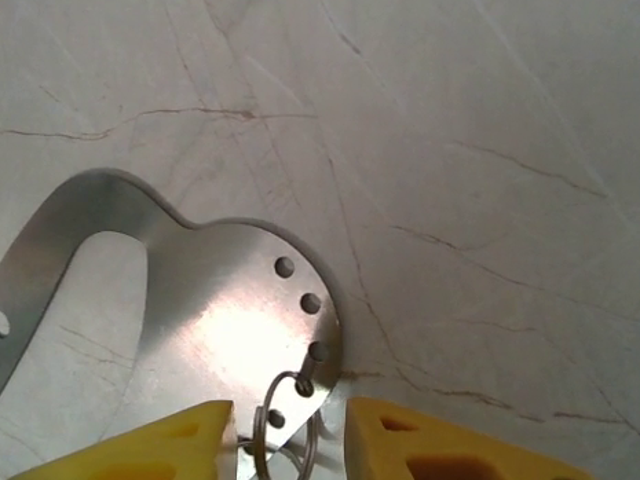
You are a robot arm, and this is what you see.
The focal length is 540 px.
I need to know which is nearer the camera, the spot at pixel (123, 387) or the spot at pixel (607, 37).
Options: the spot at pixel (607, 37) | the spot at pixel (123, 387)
the spot at pixel (607, 37)

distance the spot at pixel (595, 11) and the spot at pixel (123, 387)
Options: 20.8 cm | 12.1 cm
12.1 cm

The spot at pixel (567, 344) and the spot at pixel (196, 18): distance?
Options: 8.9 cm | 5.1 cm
8.9 cm

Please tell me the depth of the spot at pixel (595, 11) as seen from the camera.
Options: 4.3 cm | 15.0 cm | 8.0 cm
8.0 cm

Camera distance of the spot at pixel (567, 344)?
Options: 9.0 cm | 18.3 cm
9.0 cm

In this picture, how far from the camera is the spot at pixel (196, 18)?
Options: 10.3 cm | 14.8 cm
10.3 cm

